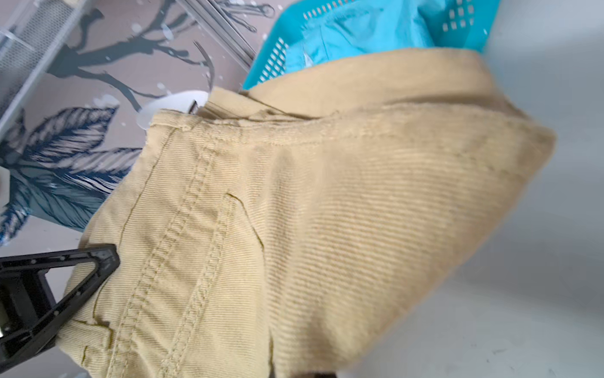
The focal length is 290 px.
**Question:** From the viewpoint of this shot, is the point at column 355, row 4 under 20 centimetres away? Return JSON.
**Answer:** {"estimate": false}

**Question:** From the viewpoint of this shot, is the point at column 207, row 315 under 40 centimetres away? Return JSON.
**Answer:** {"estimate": true}

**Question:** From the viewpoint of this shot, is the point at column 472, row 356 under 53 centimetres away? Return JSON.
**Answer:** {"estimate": true}

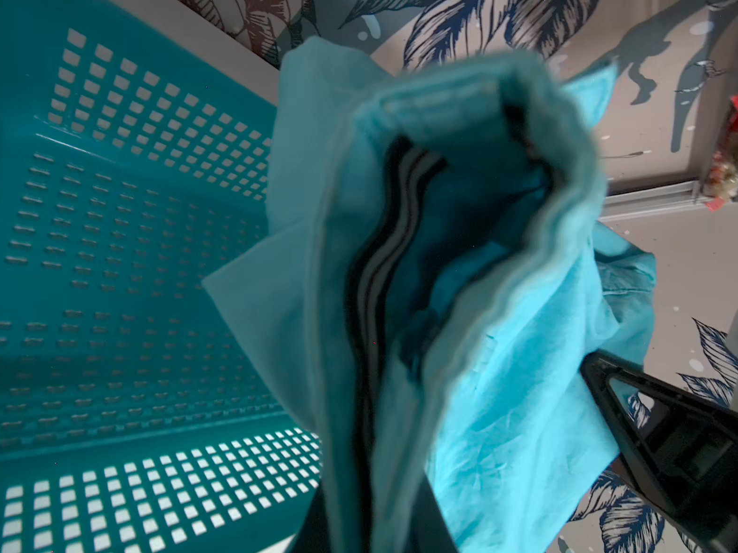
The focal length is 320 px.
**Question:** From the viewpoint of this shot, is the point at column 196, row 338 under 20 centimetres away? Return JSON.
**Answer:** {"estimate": false}

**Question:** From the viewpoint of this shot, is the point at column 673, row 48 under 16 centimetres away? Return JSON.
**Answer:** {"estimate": false}

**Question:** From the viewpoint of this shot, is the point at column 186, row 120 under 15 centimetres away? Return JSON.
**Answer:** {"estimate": false}

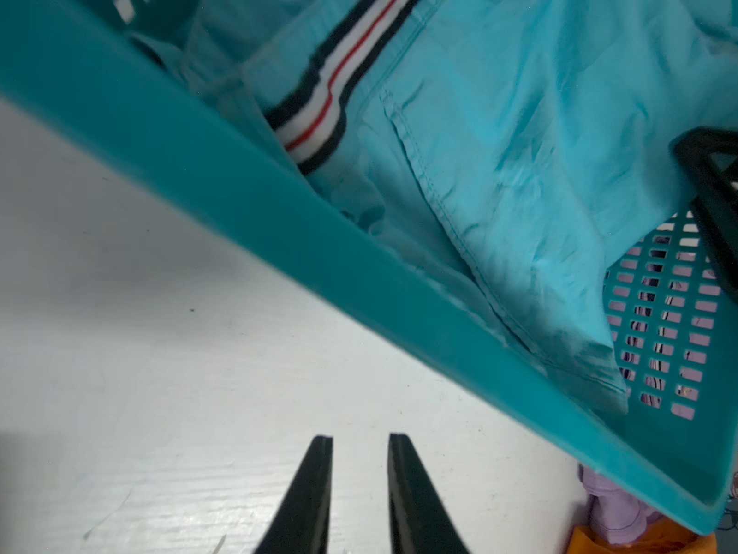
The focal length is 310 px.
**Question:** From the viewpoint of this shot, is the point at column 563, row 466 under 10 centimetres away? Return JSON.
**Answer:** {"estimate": false}

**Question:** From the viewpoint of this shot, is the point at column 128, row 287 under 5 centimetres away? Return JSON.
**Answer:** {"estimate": false}

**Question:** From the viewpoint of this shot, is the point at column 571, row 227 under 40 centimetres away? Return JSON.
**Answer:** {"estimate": true}

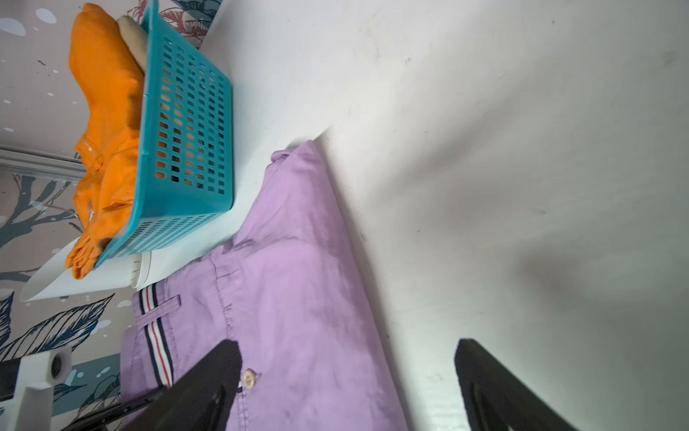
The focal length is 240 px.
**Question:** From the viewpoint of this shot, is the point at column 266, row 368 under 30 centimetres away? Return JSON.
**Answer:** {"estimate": true}

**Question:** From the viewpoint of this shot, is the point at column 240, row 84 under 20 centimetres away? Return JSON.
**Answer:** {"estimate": false}

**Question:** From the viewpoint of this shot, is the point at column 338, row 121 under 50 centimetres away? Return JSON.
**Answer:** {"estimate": true}

